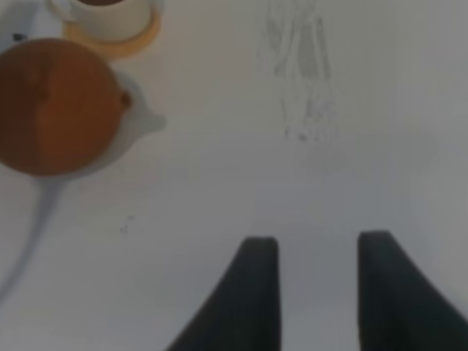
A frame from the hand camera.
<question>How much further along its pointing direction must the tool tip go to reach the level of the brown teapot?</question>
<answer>Still 0.229 m.</answer>
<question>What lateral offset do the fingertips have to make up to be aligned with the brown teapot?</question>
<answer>0.137 m left, more or less.</answer>
